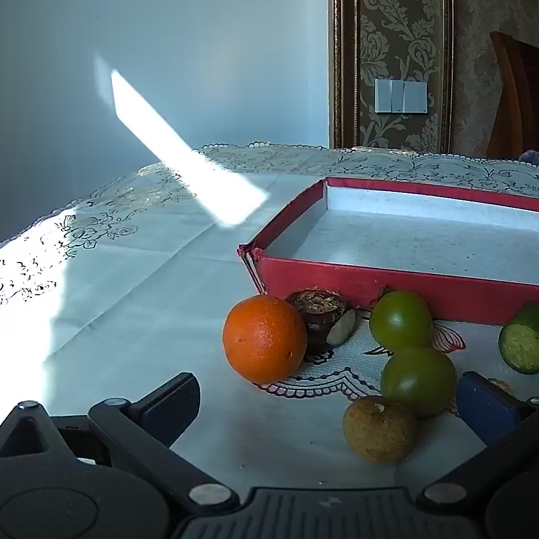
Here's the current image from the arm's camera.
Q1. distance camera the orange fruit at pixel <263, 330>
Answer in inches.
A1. 7.1 inches

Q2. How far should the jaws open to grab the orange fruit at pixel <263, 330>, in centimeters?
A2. 4.0 centimeters

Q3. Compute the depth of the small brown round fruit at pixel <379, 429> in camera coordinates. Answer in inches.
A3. 5.6 inches

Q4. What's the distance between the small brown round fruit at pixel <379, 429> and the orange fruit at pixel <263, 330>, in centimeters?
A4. 7.0 centimeters

